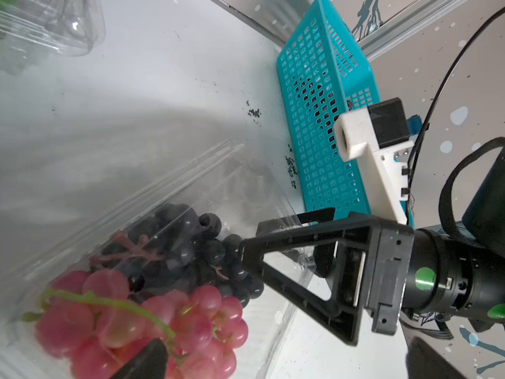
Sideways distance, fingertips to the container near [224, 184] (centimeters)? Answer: 6.3 centimeters left
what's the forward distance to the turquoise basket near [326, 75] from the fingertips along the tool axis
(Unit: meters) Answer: 0.306 meters
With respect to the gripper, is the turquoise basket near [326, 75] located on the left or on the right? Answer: Right
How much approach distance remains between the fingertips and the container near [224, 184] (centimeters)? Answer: 17.9 centimeters
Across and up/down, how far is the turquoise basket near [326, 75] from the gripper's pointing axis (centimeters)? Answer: 5.6 centimeters right, 8.8 centimeters up
